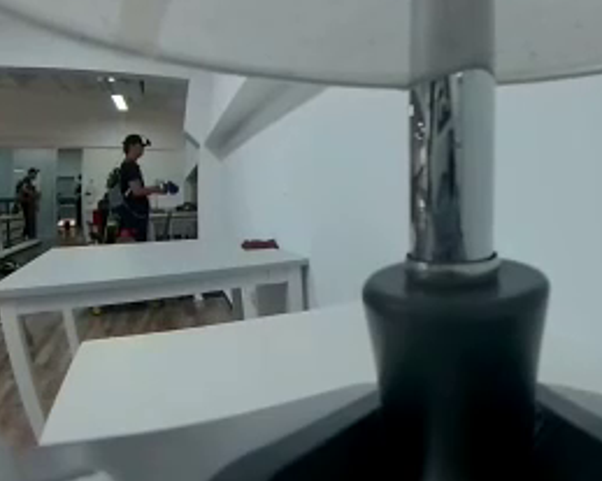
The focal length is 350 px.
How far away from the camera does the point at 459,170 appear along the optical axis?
69 millimetres

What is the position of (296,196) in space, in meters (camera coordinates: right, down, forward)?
(-0.020, -0.161, 1.349)

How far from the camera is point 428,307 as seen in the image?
6.7 cm

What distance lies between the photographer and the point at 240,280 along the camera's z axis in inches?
47.52

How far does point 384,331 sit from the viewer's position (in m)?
0.076

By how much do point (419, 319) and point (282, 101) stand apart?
1.593 metres

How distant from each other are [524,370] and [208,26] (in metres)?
0.148

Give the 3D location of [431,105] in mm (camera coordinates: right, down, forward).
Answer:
(27, -30, 71)

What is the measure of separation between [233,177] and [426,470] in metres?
2.577

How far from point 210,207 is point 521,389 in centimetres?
345.7

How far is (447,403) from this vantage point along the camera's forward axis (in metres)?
0.066

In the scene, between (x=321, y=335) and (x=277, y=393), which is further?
(x=321, y=335)

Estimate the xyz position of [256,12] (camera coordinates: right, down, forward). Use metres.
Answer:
(-0.021, -0.077, 0.116)

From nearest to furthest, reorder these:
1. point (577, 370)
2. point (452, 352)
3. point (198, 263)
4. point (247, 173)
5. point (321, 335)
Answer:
1. point (452, 352)
2. point (577, 370)
3. point (321, 335)
4. point (198, 263)
5. point (247, 173)

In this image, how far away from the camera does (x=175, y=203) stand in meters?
4.089

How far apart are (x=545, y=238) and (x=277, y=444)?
44.4cm

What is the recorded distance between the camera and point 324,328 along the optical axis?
567 mm

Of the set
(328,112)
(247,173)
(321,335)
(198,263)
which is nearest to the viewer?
(321,335)

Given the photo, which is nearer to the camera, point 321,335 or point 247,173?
point 321,335

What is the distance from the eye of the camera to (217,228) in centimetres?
323.5

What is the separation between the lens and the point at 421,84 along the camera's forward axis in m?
0.072

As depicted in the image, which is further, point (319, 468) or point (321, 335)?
point (321, 335)

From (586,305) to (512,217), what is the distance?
0.553 ft
